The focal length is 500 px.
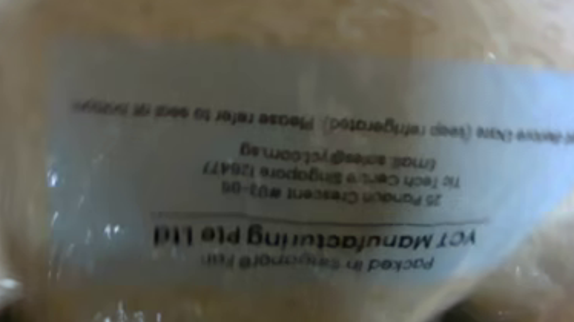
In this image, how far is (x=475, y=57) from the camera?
91 millimetres

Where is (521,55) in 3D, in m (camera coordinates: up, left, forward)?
(0.019, -0.041, 0.091)

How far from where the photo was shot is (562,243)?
9.7 cm

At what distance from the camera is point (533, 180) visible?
9.4cm

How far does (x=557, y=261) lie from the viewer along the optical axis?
9.8 cm

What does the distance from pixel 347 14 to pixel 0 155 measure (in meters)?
0.074

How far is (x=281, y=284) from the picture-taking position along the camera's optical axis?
0.089 meters

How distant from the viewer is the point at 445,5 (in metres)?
0.089

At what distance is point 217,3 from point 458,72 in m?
0.045

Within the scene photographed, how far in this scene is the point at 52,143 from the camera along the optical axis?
88mm

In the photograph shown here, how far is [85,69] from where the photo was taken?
87 millimetres

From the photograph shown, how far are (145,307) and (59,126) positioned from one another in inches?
1.43

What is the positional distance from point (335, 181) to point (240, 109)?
0.021m

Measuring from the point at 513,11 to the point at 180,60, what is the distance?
0.059 meters

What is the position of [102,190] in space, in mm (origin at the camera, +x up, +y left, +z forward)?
(-5, 33, 87)

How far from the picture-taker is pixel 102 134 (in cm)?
8.6

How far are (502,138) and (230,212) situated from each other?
0.050 metres

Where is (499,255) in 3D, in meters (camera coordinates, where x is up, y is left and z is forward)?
(-0.017, -0.039, 0.097)
